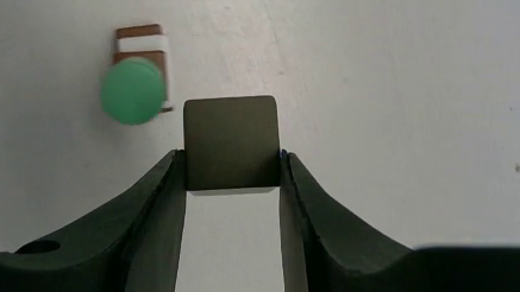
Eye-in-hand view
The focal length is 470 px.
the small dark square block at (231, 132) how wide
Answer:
0.029m
